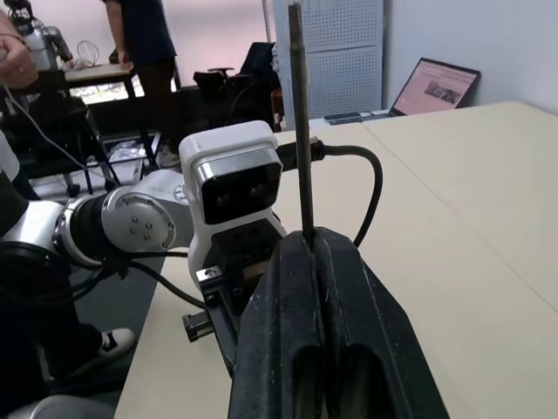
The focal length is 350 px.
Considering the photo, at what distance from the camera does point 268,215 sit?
0.197 m

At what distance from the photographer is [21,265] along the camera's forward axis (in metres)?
0.266

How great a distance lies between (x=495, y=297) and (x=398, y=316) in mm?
322

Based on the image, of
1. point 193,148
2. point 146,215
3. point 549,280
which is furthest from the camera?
point 549,280

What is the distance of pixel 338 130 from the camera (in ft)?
2.474

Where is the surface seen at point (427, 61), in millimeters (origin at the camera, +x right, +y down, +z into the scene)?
(481, -469, 1070)

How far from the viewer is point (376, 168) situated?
0.244 metres

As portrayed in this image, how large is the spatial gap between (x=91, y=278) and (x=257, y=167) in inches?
9.44

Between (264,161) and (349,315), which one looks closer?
(349,315)

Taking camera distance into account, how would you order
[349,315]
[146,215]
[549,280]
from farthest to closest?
[549,280], [146,215], [349,315]

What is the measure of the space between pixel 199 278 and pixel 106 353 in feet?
3.719

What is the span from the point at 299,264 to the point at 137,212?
0.688 feet

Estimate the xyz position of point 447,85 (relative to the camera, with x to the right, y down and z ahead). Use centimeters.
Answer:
(49.1, -35.2, 96.3)

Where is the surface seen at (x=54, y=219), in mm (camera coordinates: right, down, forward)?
(-185, 9, 280)

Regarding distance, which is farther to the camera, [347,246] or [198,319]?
[198,319]

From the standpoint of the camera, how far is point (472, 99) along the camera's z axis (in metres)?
0.920

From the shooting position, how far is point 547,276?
333 millimetres

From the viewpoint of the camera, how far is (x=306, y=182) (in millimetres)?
95

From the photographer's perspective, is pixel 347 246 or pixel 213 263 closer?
pixel 347 246

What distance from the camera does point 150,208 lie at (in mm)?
251

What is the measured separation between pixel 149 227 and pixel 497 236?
1.247 ft

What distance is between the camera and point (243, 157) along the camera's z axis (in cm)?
15.8

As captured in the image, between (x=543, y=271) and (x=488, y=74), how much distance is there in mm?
705
